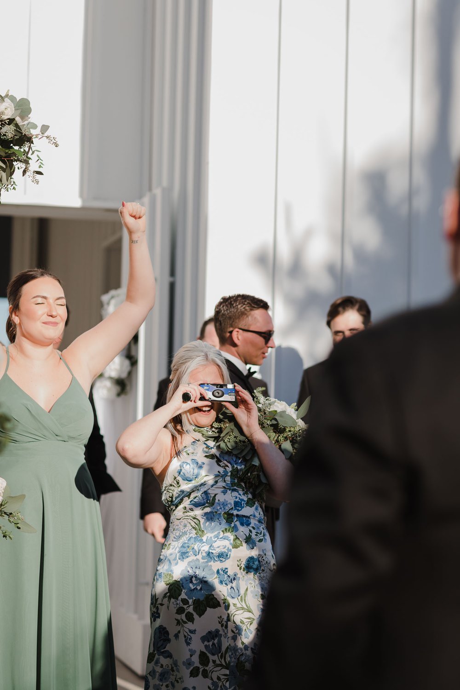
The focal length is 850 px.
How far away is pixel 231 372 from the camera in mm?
3986

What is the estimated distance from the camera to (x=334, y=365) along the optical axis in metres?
1.04

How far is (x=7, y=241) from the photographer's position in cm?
1227

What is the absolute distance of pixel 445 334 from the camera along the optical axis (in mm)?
1008

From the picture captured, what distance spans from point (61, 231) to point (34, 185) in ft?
16.9

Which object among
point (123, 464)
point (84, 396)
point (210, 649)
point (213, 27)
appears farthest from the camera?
point (123, 464)

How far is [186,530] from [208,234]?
2.64m

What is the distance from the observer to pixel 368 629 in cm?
101

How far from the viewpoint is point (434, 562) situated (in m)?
0.99

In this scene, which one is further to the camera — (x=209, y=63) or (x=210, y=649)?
(x=209, y=63)

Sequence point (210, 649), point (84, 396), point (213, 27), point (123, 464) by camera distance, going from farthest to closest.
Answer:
point (123, 464)
point (213, 27)
point (84, 396)
point (210, 649)

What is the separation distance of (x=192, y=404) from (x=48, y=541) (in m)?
0.78

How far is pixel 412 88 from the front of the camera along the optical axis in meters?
5.73

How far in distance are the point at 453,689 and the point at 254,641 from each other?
2202 millimetres

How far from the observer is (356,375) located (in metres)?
1.01

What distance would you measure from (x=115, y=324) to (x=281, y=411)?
789 millimetres

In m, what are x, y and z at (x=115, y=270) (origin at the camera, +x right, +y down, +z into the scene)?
(-1.22, -0.79, 9.10)

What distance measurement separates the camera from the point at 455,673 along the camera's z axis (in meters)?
0.98

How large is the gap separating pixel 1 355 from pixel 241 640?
147 cm

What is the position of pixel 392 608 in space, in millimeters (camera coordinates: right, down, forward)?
(192, 312, 1007)

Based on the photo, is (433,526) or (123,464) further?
(123,464)

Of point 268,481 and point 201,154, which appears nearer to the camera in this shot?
point 268,481

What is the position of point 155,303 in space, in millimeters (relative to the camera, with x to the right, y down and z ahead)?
(-515, -289, 5906)
